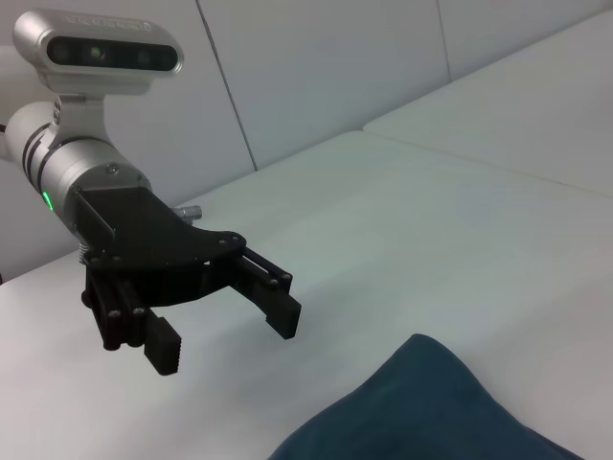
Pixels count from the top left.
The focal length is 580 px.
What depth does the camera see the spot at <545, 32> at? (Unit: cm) About 105.5 centimeters from the camera.
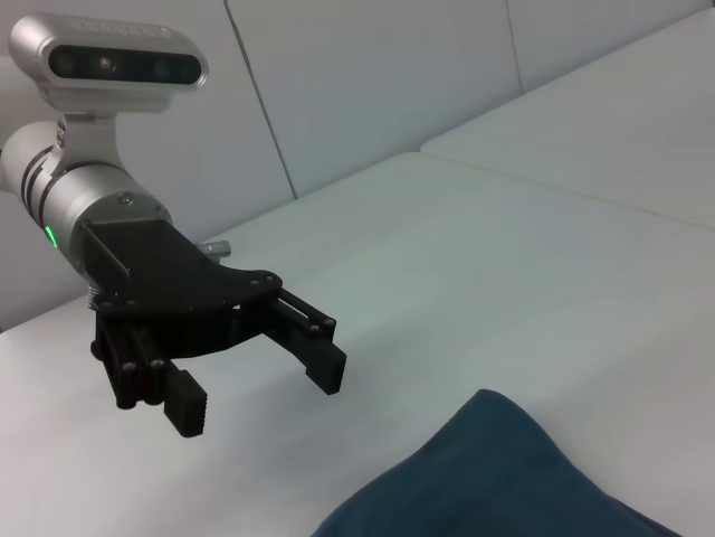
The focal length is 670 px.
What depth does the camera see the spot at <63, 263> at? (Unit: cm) About 82.9 centimeters from the camera.
